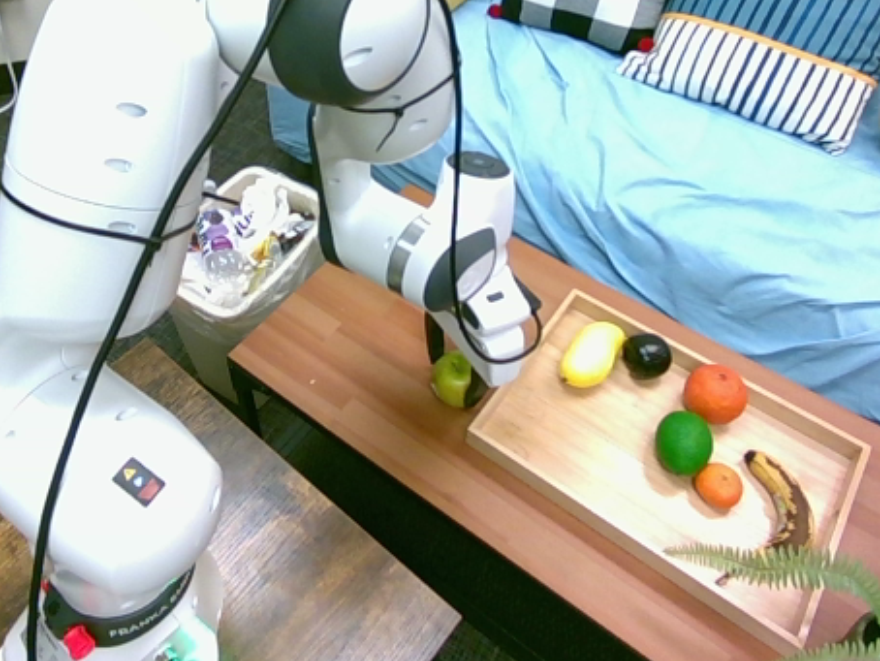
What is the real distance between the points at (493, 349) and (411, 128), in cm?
35.6
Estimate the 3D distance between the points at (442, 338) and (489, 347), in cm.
17.1
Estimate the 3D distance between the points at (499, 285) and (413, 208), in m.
0.15
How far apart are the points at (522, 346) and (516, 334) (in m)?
0.02
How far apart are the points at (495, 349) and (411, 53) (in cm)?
49.6
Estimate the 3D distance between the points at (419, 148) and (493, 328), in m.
0.31
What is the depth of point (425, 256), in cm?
74.7
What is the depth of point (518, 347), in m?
0.86
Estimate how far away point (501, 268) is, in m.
0.86
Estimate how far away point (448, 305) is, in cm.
76.5
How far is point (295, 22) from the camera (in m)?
0.40
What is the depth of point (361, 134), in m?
0.60
